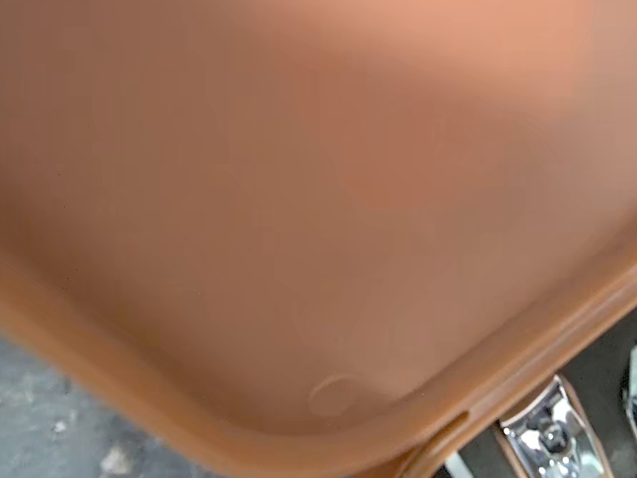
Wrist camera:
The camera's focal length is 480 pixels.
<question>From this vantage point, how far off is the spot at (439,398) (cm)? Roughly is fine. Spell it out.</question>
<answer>Nine centimetres</answer>
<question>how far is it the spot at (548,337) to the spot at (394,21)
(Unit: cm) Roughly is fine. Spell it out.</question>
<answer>Six centimetres</answer>
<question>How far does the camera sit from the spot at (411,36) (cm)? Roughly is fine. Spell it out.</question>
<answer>Seven centimetres</answer>
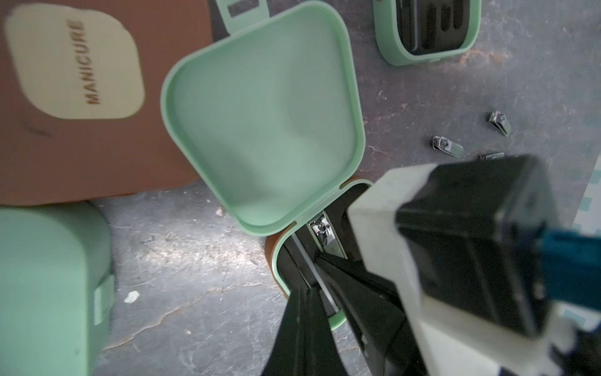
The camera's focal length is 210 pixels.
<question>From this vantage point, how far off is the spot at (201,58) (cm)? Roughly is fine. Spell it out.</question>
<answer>Ten centimetres</answer>
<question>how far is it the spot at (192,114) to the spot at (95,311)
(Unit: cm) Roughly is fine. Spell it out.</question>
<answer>Eleven centimetres</answer>
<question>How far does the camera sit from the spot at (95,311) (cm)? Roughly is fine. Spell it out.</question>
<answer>Eleven centimetres</answer>
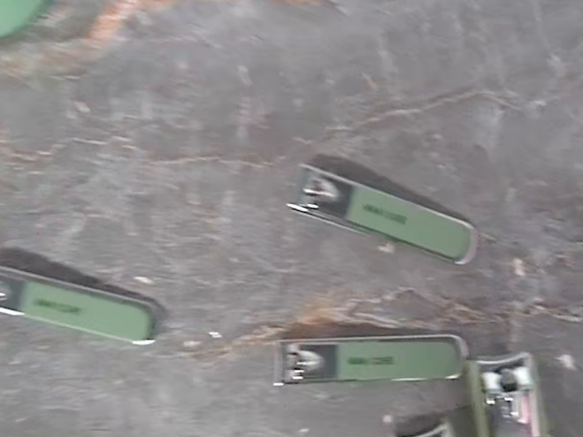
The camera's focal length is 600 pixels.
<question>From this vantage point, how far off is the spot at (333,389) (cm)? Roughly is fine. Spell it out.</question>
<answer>Eighteen centimetres</answer>
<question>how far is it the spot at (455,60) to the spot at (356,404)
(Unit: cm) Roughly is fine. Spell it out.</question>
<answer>Eleven centimetres</answer>
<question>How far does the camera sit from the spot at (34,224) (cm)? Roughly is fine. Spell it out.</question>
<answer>Twenty-one centimetres</answer>
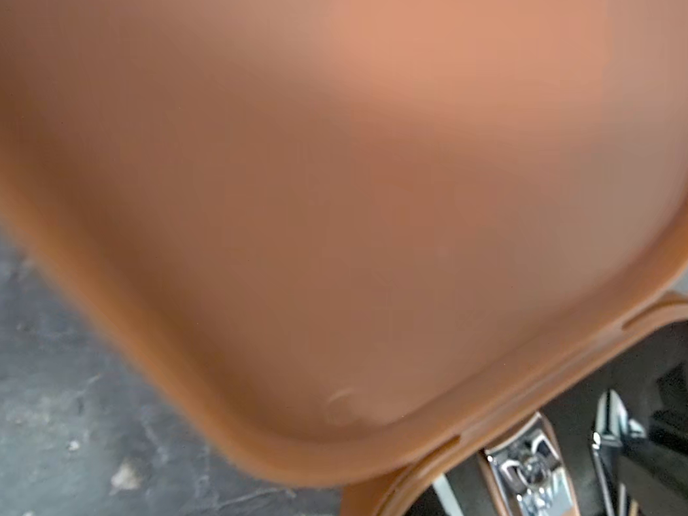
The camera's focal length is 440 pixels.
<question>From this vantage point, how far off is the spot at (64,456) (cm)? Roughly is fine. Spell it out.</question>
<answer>Nine centimetres</answer>
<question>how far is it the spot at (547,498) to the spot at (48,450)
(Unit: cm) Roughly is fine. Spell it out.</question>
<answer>Ten centimetres</answer>
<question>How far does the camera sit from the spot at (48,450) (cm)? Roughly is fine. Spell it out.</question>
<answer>Nine centimetres</answer>
